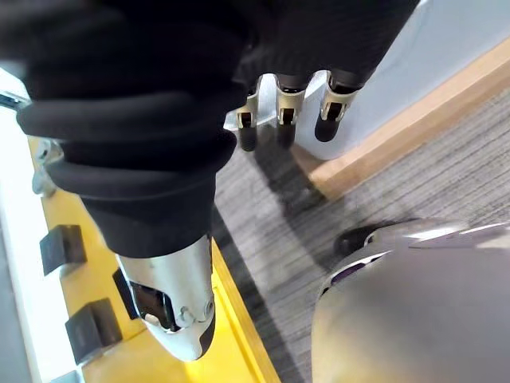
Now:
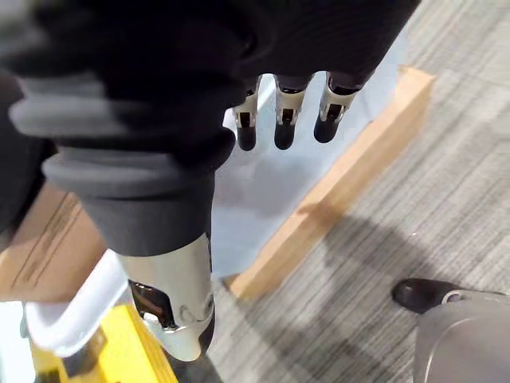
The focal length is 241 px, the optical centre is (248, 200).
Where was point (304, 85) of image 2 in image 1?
on the gripper
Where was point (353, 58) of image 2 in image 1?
on the gripper
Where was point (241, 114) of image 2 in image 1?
on the gripper
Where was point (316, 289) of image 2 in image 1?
[389, 195]
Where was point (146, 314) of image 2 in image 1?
on the gripper
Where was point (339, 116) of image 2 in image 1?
on the gripper
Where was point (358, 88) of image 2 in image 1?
on the gripper
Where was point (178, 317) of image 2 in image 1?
on the gripper
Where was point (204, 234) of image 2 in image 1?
on the gripper
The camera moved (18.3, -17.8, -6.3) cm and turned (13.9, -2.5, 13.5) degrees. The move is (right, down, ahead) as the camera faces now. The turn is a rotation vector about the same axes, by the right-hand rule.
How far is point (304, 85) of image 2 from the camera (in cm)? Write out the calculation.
Match in image 1: it moves with the camera, so can't triangulate
Depth by eye ≈ 13.7 cm
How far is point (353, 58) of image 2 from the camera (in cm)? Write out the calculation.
Match in image 1: it moves with the camera, so can't triangulate
Depth by eye ≈ 8.2 cm
